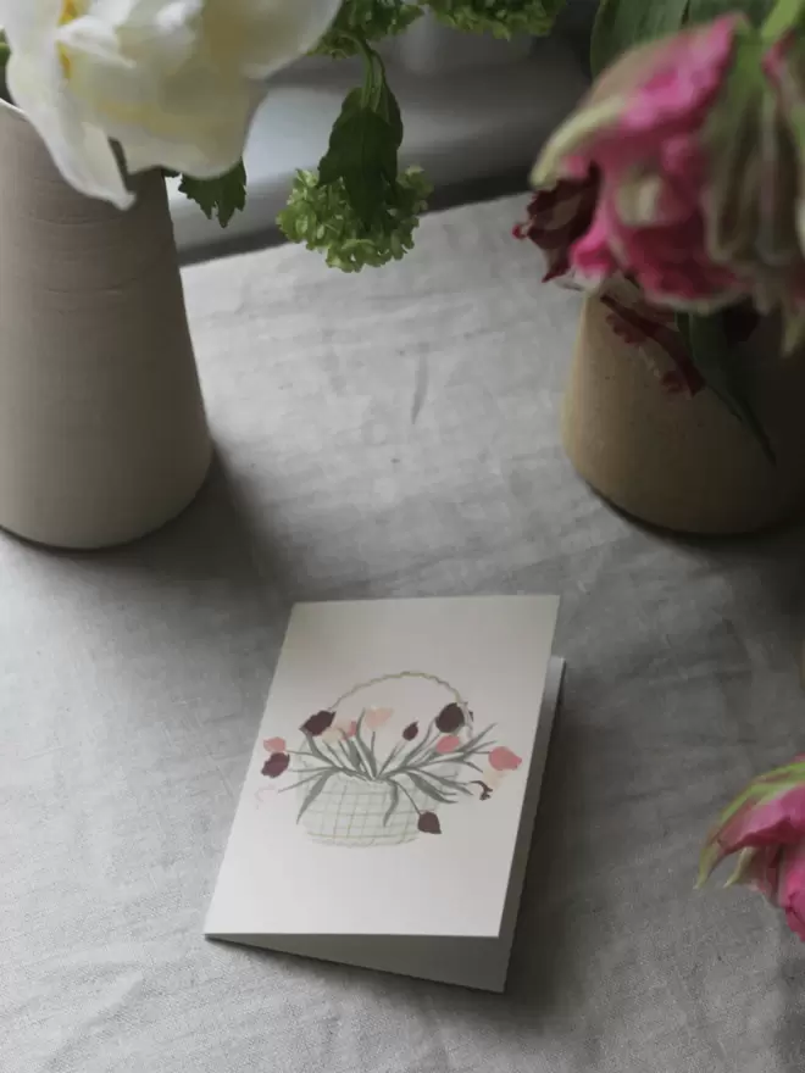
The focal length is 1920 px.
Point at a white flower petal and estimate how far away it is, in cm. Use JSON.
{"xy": [66, 131], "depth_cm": 59.7}
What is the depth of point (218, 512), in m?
0.89
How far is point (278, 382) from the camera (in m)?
0.94
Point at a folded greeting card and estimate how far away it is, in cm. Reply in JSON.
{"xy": [395, 787], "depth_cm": 78.6}
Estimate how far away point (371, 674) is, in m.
0.82
